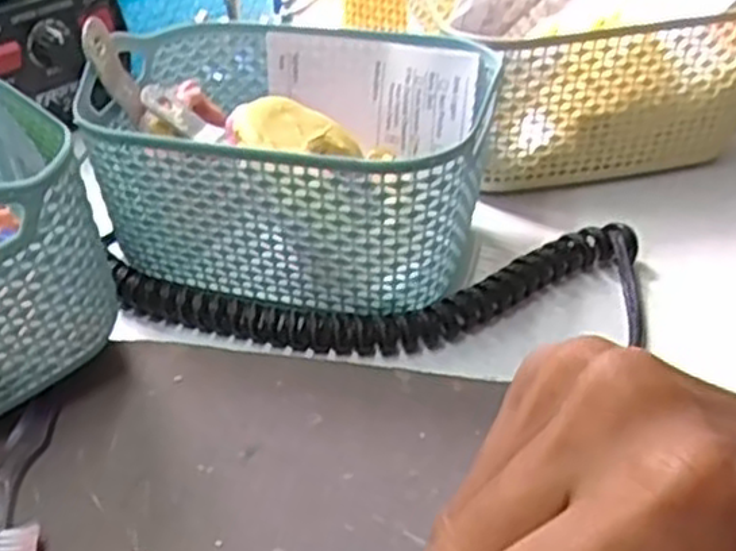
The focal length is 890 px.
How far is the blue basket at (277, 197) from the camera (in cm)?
39.7
